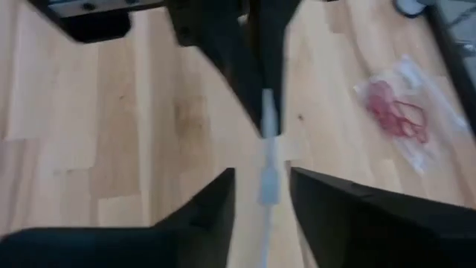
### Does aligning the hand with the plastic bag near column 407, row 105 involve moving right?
yes

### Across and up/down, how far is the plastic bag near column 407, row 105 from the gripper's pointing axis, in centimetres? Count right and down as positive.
(26.5, 3.6)

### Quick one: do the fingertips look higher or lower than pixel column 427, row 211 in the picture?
higher

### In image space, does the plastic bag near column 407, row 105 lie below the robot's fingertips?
no

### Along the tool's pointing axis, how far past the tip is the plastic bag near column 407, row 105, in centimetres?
29.1

